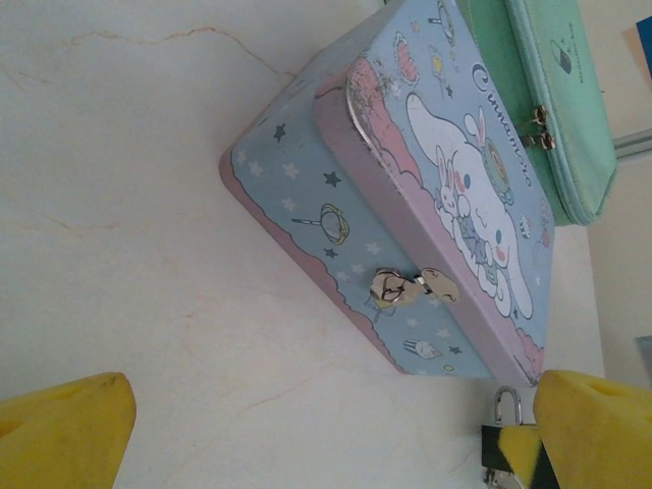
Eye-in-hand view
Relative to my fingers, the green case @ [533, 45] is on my right.
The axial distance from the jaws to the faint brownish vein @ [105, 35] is 95 mm.
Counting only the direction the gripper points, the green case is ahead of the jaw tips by 208 mm.
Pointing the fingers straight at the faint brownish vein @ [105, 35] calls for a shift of 84 mm to the left and 78 mm up.
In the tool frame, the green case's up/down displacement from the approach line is 76 mm up.
